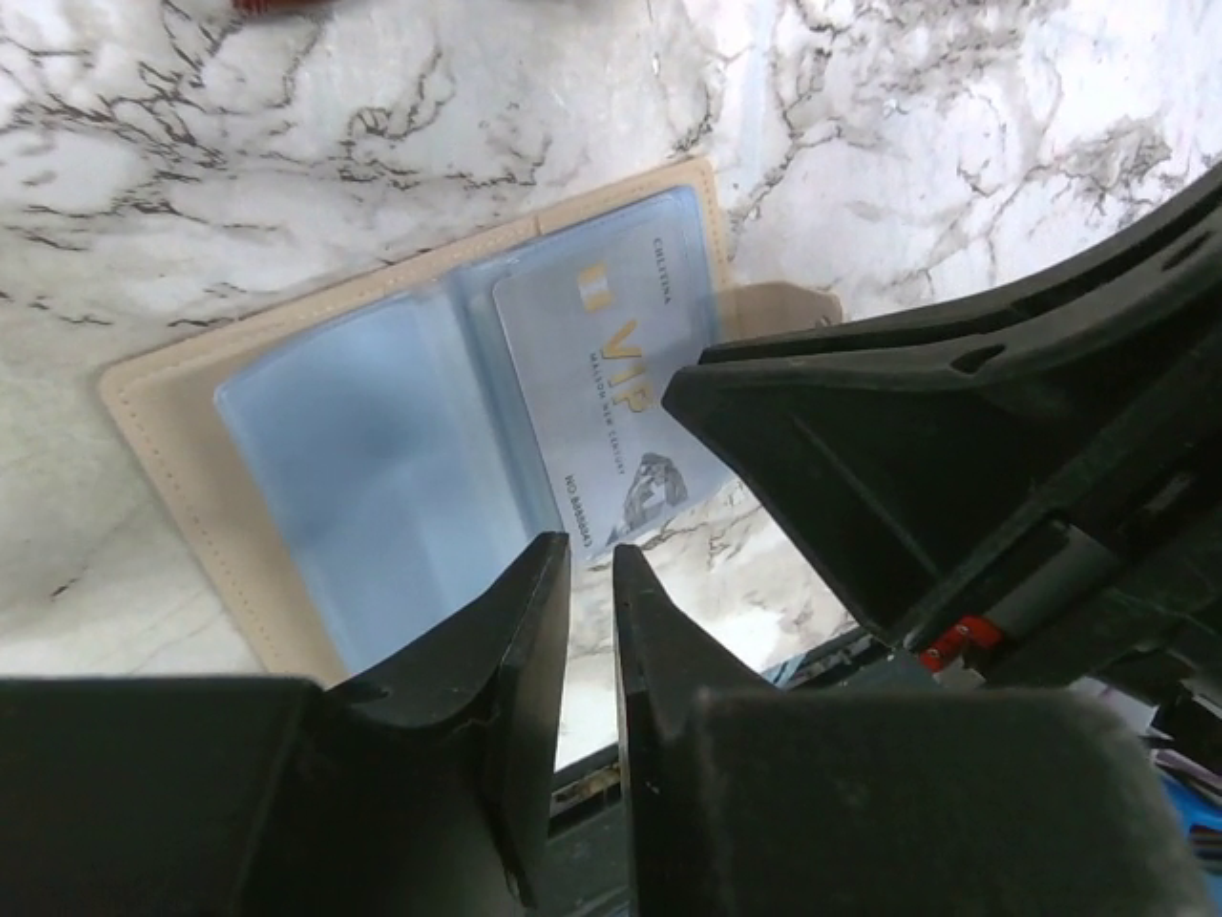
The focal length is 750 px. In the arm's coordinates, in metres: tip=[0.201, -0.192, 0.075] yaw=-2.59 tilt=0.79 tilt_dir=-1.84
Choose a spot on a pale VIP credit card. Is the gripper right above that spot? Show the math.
Pale VIP credit card: at (611, 363)
Spot straight below the gripper: (450, 471)
Error right in the image ≈ 0.049 m
Error up in the image ≈ 0.023 m
Image right, in the arm's axes = (cos(yaw), sin(yaw)) = (cos(-2.59), sin(-2.59)) = (-0.852, -0.524)
Image up, in the arm's axes = (-sin(yaw), cos(yaw)) = (0.524, -0.852)
Move = error right · image right + error up · image up = 0.049 · (-0.852, -0.524) + 0.023 · (0.524, -0.852) = (-0.030, -0.045) m
New position = tip + move = (0.201, -0.192) + (-0.030, -0.045) = (0.171, -0.237) m
Distance to move = √((-0.030)² + (-0.045)²) = 0.054 m
Lined up (within 0.02 m)? 0.054 ≥ 0.02, so no
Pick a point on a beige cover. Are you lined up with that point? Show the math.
Beige cover: at (168, 411)
Spot straight below the gripper: (450, 471)
Error right in the image ≈ -0.060 m
Error up in the image ≈ 0.028 m
Image right, in the arm's axes = (cos(yaw), sin(yaw)) = (cos(-2.59), sin(-2.59)) = (-0.852, -0.524)
Image up, in the arm's axes = (-sin(yaw), cos(yaw)) = (0.524, -0.852)
Move = error right · image right + error up · image up = -0.060 · (-0.852, -0.524) + 0.028 · (0.524, -0.852) = (0.066, 0.008) m
New position = tip + move = (0.201, -0.192) + (0.066, 0.008) = (0.267, -0.184) m
Distance to move = √(0.066² + 0.008²) = 0.066 m
Lined up (within 0.02 m)? 0.066 ≥ 0.02, so no
